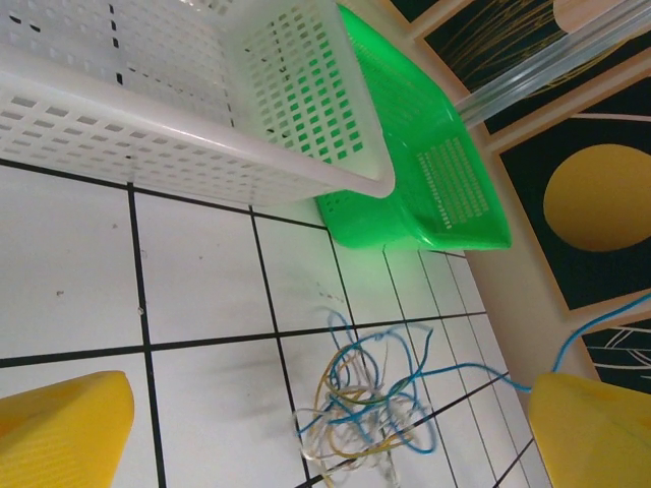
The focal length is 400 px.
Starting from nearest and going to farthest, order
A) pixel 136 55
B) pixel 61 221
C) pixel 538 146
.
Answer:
pixel 61 221 < pixel 136 55 < pixel 538 146

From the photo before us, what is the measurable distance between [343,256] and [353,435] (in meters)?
0.17

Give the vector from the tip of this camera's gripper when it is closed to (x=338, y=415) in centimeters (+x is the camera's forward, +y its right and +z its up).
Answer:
(21.0, 1.0, -9.4)

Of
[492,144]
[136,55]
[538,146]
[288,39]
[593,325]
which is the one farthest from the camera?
[492,144]

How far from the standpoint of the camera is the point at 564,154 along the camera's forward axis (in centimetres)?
69.3

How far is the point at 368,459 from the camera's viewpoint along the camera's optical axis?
1.041 ft

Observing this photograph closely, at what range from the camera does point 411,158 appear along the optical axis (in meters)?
0.66

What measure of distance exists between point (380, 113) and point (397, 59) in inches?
3.76

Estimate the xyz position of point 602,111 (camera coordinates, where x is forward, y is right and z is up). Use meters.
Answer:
(0.662, 0.464, 0.224)

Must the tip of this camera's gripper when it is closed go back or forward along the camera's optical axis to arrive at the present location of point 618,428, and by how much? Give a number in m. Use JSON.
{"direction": "back", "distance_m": 0.026}

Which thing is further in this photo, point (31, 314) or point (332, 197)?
point (332, 197)

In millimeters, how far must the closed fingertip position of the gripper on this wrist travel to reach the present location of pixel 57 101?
120

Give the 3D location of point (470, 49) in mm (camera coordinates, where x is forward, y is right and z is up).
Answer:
(650, 239, 321)

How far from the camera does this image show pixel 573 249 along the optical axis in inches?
26.37

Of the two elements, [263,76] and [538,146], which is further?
[538,146]

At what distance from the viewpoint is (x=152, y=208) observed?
0.841ft

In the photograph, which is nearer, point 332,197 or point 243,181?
point 243,181

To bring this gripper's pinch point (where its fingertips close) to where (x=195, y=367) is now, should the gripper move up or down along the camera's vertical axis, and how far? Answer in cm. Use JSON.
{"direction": "down", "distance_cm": 3.7}

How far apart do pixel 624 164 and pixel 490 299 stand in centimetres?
30.5

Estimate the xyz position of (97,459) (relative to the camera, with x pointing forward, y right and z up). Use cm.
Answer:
(8.1, -4.6, -4.3)

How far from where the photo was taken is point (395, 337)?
0.42m

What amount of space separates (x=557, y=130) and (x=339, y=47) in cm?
54.1

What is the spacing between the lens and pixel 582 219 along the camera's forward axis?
666mm

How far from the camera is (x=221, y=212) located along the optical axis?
30.1 centimetres

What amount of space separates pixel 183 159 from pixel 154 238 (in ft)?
0.22

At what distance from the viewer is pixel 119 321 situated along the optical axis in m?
0.21

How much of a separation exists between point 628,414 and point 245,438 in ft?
0.71
